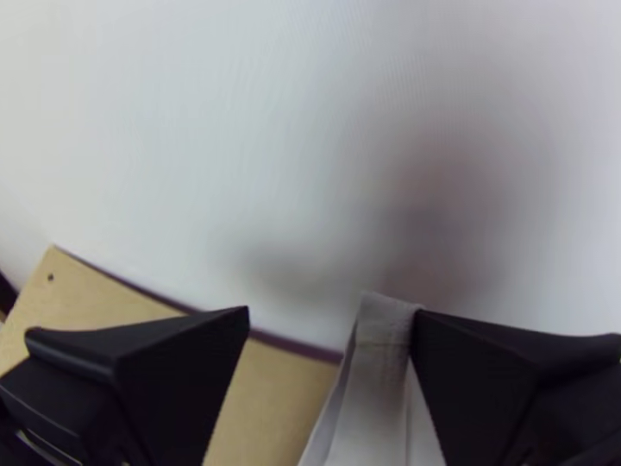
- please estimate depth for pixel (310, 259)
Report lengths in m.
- It's about 0.151 m away.
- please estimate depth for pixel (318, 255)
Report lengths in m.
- It's about 0.148 m away.
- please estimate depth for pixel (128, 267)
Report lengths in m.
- It's about 0.190 m away.
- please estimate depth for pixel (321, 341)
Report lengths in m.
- It's about 0.205 m away.
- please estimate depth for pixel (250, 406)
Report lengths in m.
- It's about 0.174 m away.
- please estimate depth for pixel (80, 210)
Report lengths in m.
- It's about 0.162 m away.
